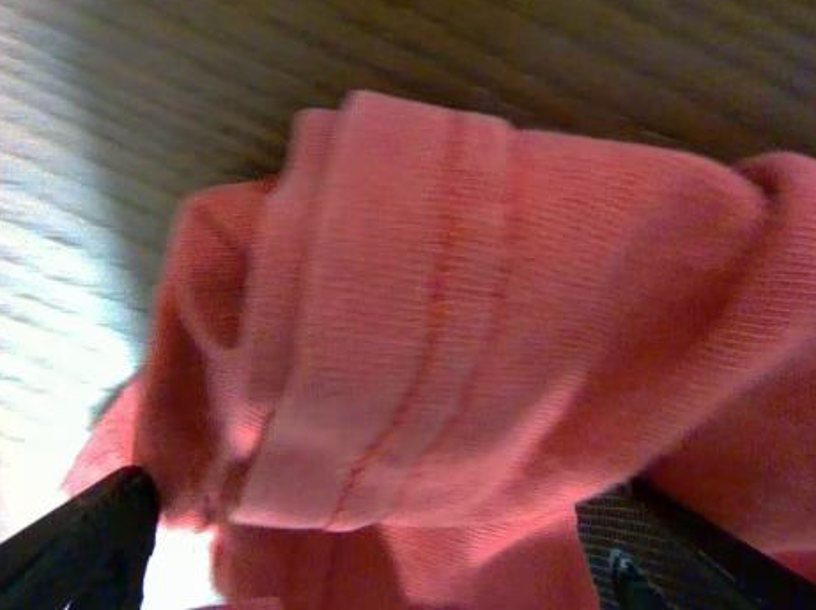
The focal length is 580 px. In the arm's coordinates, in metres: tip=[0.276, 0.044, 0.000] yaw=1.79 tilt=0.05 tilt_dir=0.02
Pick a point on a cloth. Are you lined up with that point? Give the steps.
Cloth: at (496, 317)
Spot straight below the gripper: (364, 495)
Error right in the image ≈ 0.014 m
Error up in the image ≈ 0.042 m
Image right, in the arm's axes = (cos(yaw), sin(yaw)) = (cos(1.79), sin(1.79)) = (-0.217, 0.976)
Image up, in the arm's axes = (-sin(yaw), cos(yaw)) = (-0.976, -0.217)
Move = error right * image right + error up * image up = 0.014 * (-0.217, 0.976) + 0.042 * (-0.976, -0.217) = (-0.044, 0.005) m
Goal = tip + move = (0.276, 0.044) + (-0.044, 0.005) = (0.232, 0.049) m
Length of the move = sqrt((-0.044)^2 + 0.005^2) = 0.044 m
Lined up (within 0.02 m)? 0.044 >= 0.02, so no
